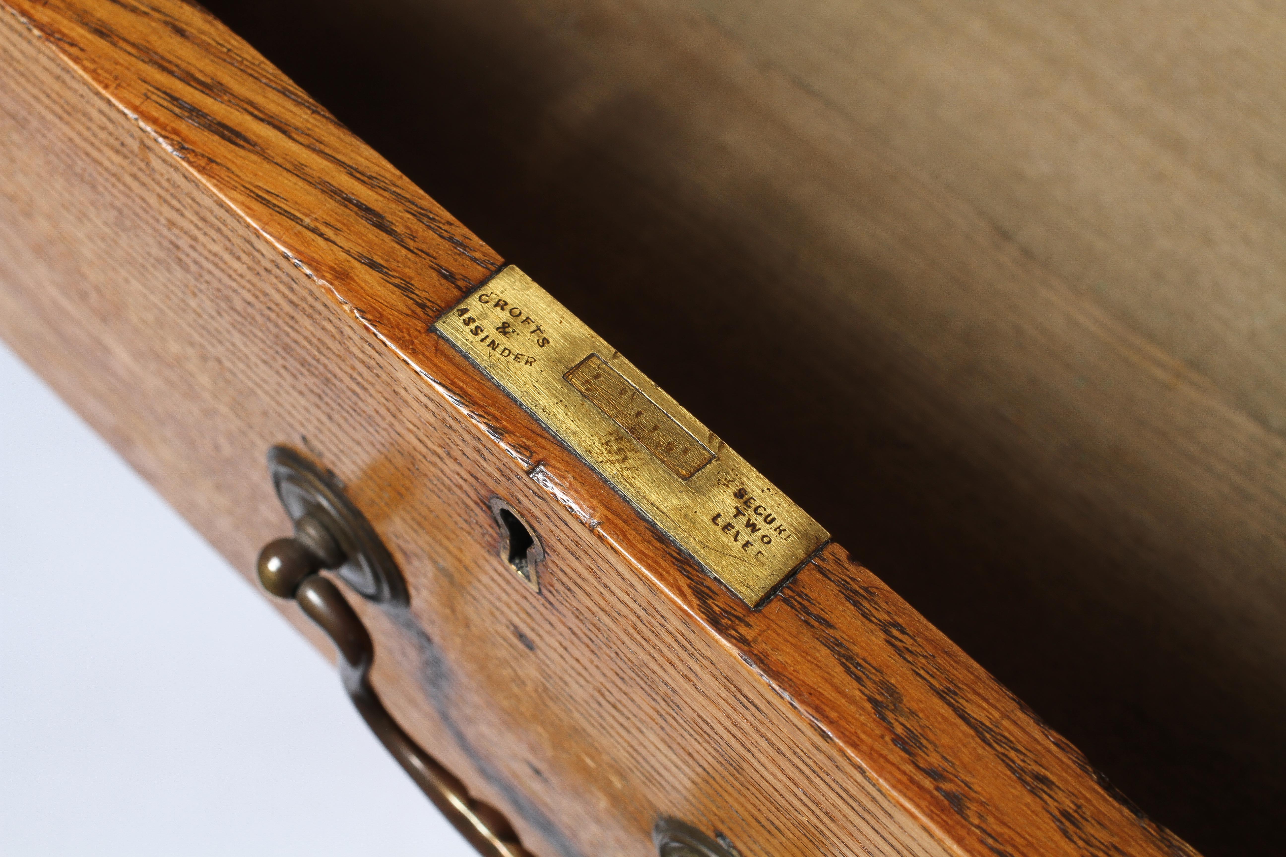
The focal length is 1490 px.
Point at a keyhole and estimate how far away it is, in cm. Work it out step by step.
Location: (517, 544)
Edge pixels: (497, 497), (538, 591)
Size in the image = √((538 - 497)² + (591 - 497)²) = 103 px
True size ≈ 1.5 cm
Distance = focal length × true size / size in the image = 1490 × 1.5 / 103 = 21.7 cm
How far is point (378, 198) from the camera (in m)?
0.21
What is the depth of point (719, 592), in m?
0.20
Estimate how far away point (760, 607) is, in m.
0.19
